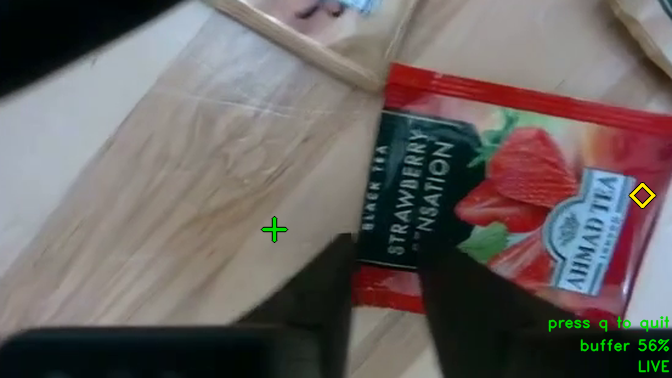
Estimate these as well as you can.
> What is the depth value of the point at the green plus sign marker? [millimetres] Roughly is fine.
98mm
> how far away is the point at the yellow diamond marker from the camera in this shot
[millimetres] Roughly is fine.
90mm
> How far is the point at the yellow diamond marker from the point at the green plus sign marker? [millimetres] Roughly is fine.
89mm
